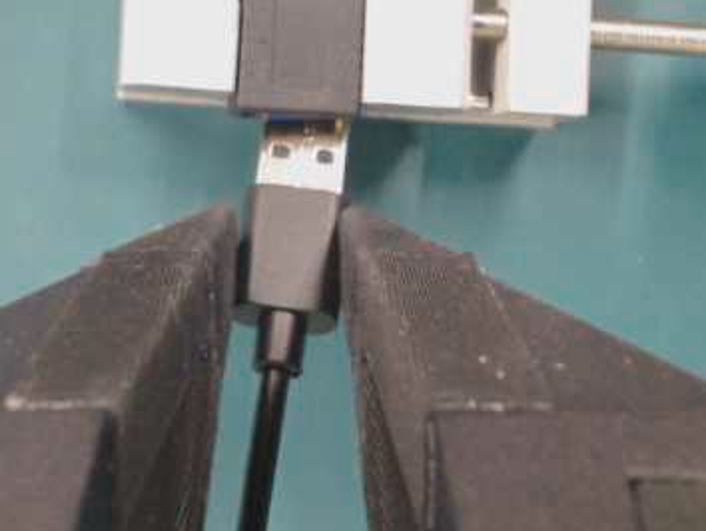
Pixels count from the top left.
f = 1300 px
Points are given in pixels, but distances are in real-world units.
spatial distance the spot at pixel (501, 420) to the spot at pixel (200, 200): 11.7 cm
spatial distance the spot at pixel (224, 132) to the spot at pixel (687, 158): 7.6 cm
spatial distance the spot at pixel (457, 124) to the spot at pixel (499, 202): 1.4 cm
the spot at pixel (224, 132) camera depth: 19.7 cm
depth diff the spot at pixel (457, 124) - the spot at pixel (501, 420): 12.2 cm
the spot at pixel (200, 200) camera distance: 19.6 cm
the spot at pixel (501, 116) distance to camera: 19.7 cm
